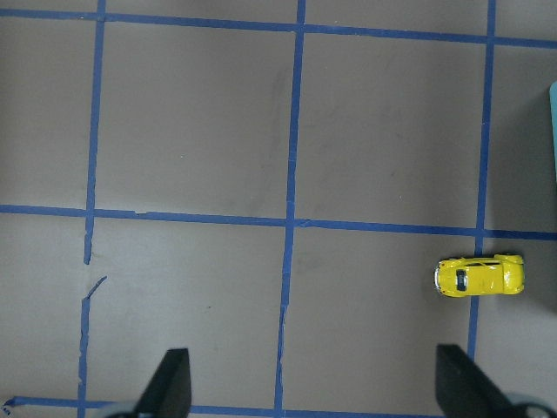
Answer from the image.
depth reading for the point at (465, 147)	502 millimetres.
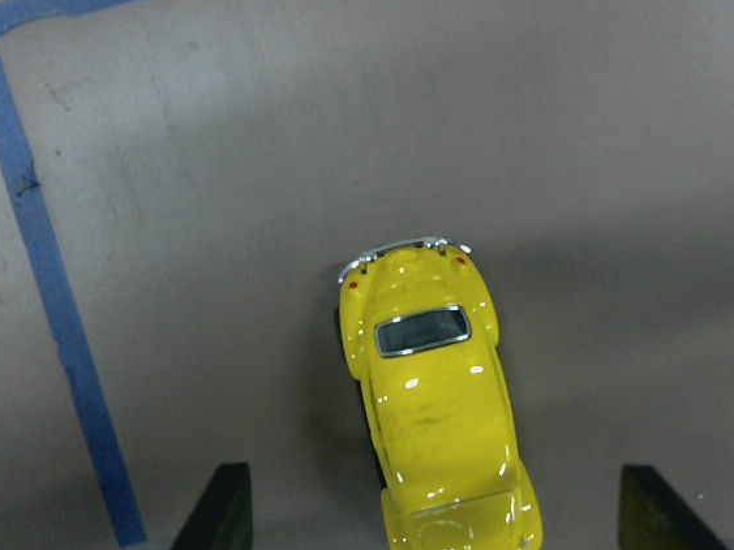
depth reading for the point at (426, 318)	161 millimetres.
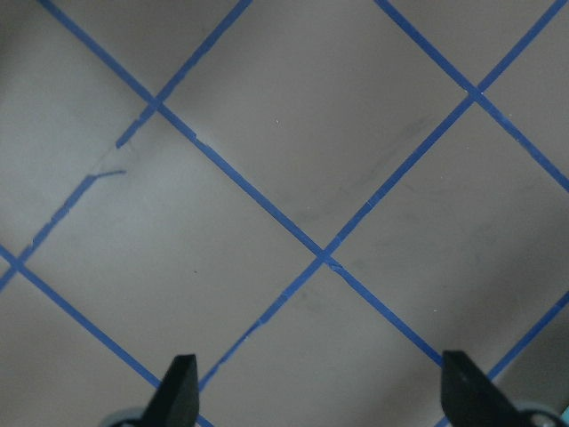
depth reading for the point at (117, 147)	451 millimetres.
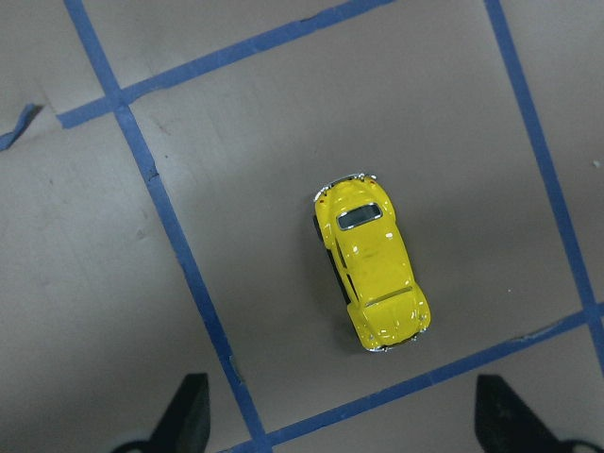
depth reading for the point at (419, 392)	297 millimetres.
